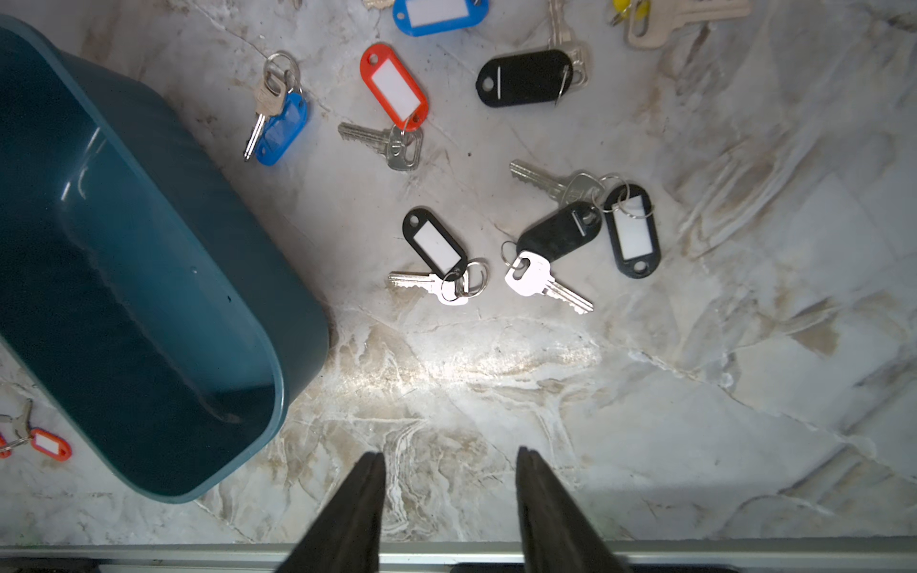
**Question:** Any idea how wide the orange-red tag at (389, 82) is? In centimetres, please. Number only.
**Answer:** 2.2

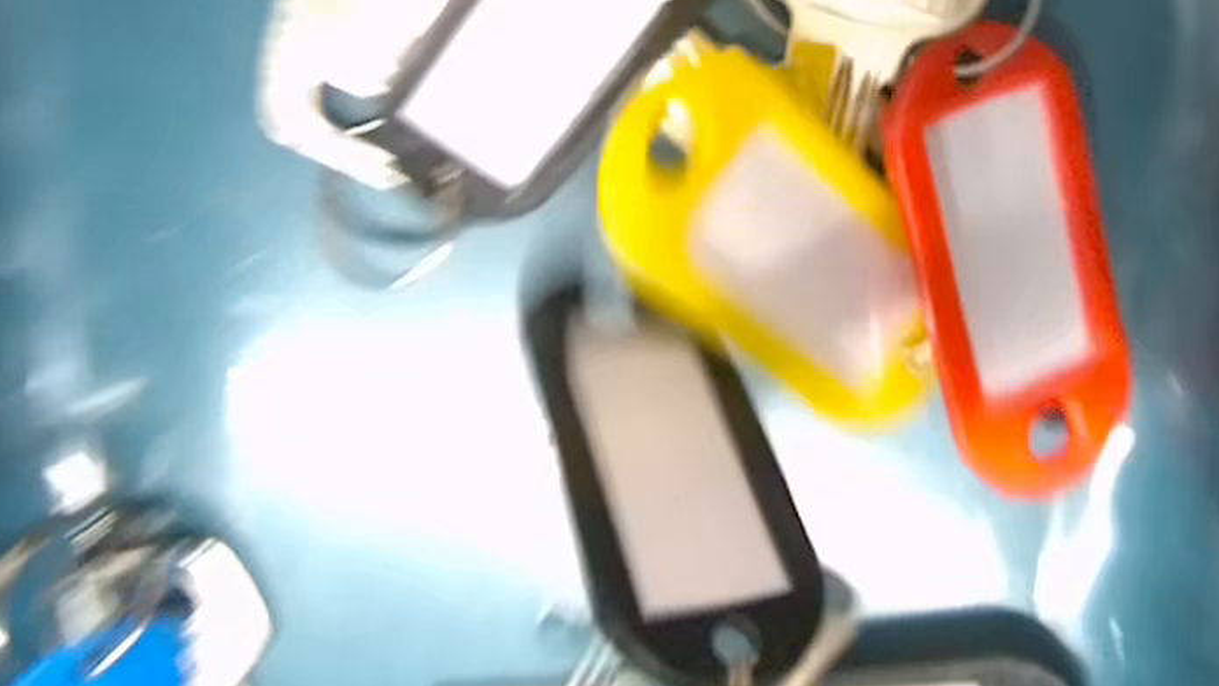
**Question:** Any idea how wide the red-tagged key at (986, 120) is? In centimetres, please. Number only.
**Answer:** 1.9

